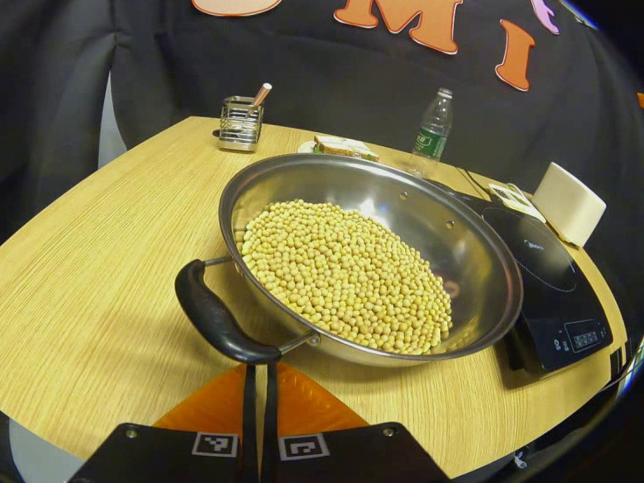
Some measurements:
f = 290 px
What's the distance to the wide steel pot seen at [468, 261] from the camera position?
28.1 cm
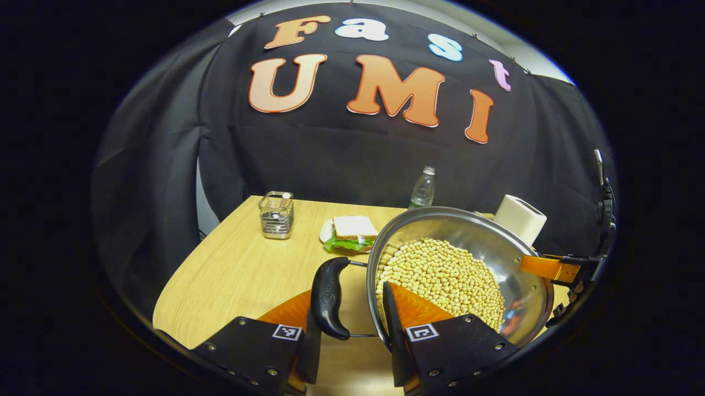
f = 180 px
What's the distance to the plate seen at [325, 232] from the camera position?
45.4 cm
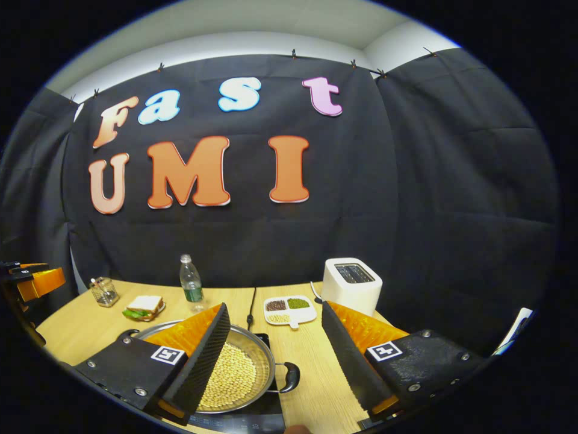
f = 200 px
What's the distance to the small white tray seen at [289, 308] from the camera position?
52.0 cm
